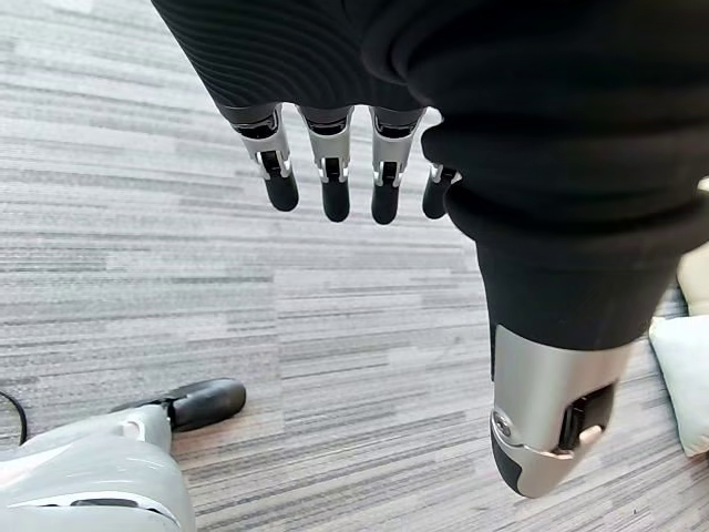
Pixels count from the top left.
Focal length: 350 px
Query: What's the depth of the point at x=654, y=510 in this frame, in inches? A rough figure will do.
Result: 36 in
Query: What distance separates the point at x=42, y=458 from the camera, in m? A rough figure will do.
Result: 0.24 m
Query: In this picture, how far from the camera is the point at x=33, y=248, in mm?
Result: 509 mm
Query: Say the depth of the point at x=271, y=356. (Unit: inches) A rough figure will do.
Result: 24 in
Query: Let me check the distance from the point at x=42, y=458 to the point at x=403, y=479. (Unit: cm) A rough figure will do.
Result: 56 cm
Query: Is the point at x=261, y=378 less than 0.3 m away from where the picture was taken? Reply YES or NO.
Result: NO
